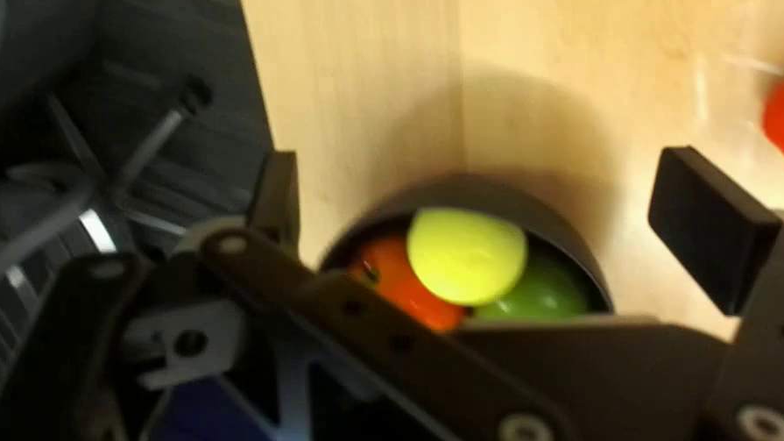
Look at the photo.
1. Ignore everything else; how wide is the pale green dimpled ball at (466,247)? Round it.
Probably around 6 centimetres.
2. Please report the distance between the lens and the pale green dimpled ball at (466,247). Round it.
Looks like 32 centimetres.
